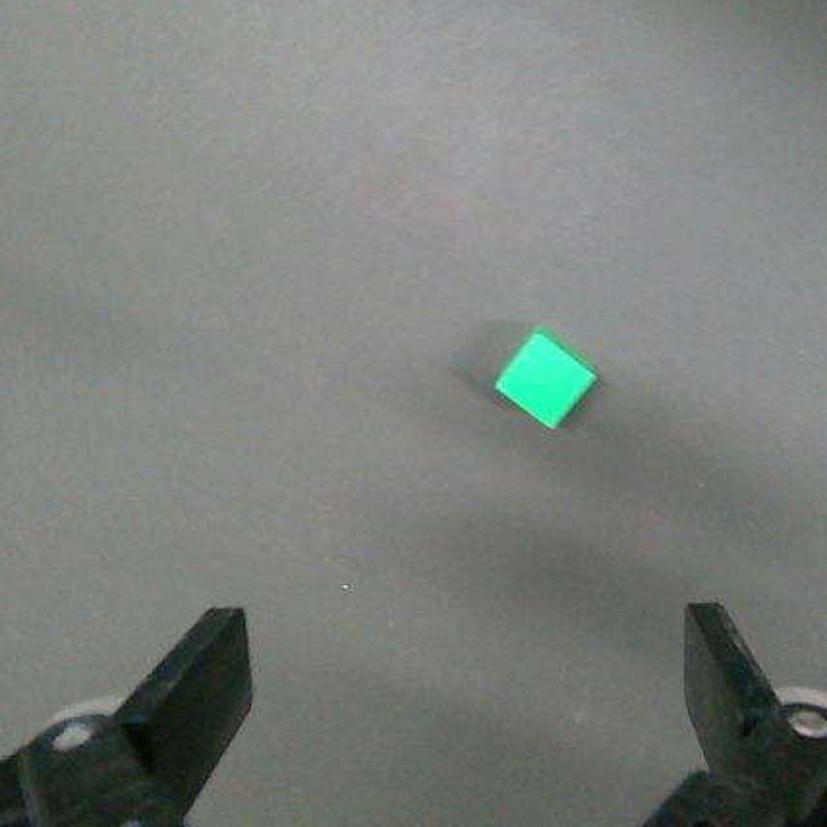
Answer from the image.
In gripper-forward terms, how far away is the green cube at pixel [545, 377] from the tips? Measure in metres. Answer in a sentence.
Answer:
The approach-axis offset between the TCP and the green cube at pixel [545, 377] is 0.221 metres.
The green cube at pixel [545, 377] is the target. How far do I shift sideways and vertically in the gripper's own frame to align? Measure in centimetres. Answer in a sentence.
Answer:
The alignment correction needed for the green cube at pixel [545, 377] in the tool frame is 2.5 centimetres right and 4.0 centimetres up.
